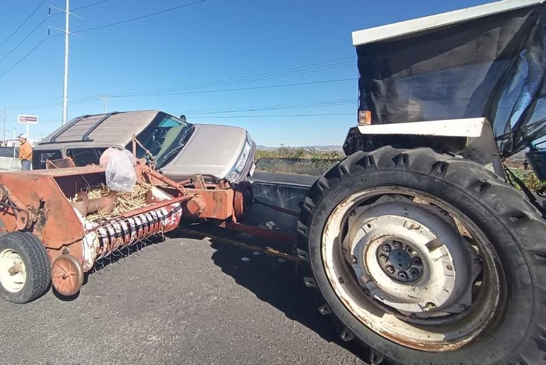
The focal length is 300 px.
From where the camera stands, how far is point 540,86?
2.15 meters

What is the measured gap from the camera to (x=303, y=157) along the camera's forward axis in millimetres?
23812

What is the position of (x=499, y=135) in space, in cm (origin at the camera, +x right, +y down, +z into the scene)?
(179, -38, 234)

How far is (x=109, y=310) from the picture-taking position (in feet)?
8.66

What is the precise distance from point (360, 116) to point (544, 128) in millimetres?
1448

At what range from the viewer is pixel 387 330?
202 cm

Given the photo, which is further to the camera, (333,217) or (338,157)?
(338,157)

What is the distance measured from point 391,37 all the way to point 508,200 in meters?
1.40

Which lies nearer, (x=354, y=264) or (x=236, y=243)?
(x=354, y=264)

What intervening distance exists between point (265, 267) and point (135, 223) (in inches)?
62.2

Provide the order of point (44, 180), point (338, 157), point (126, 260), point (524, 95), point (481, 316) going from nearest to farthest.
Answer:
point (481, 316) → point (524, 95) → point (44, 180) → point (126, 260) → point (338, 157)

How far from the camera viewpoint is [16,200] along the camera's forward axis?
2.99 metres

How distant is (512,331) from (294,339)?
4.48 ft

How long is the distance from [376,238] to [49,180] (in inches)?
118

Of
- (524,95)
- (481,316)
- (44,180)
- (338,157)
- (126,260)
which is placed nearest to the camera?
(481,316)

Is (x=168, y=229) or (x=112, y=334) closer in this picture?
(x=112, y=334)

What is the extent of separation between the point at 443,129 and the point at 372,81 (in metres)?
0.68

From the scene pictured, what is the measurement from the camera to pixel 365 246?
2158 millimetres

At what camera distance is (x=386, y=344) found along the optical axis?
1.93 meters

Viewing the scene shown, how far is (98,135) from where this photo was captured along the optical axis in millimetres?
5285

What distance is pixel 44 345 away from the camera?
2.19 m

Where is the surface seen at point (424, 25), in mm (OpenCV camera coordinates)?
(1088, -1128, 2121)

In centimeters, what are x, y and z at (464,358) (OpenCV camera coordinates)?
(110, 101, 171)
